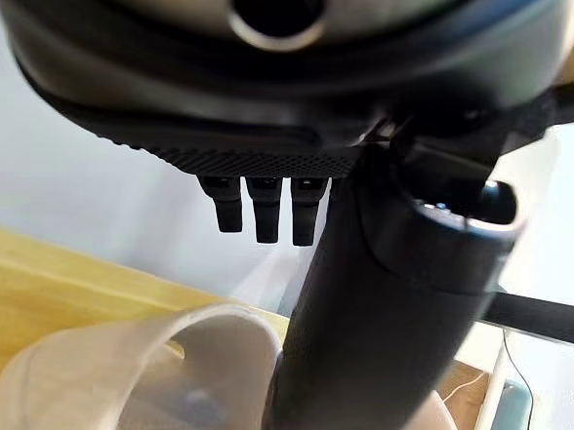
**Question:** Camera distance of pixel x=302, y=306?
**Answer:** 0.076m

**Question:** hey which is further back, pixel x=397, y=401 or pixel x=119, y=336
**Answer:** pixel x=119, y=336

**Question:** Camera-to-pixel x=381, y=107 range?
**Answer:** 0.051m

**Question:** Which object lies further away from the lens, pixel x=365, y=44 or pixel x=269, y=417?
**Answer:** pixel x=269, y=417

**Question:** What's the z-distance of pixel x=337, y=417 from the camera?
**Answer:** 0.076m

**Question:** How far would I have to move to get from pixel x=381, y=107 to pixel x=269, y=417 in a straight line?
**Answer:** 0.095m

